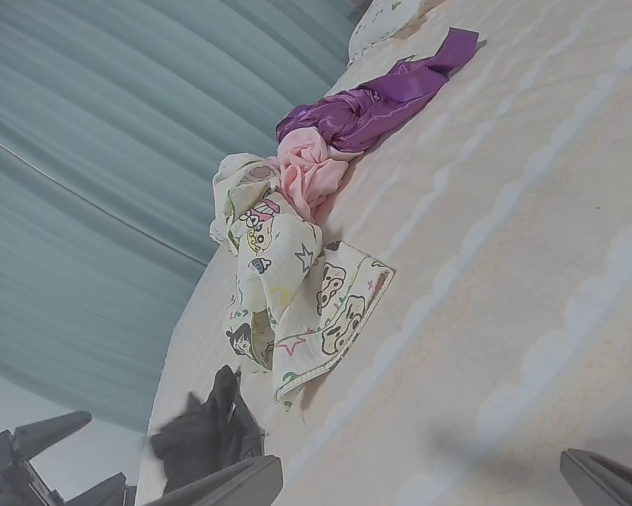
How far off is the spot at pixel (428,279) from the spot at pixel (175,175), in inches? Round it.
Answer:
69 inches
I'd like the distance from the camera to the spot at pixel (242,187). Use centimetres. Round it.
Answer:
34 centimetres
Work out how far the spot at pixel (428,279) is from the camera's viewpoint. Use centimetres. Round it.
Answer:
17 centimetres
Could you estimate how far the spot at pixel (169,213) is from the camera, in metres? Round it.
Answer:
1.71 metres
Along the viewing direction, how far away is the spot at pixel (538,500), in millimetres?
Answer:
67 millimetres
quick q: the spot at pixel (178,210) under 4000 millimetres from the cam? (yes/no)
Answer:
Yes
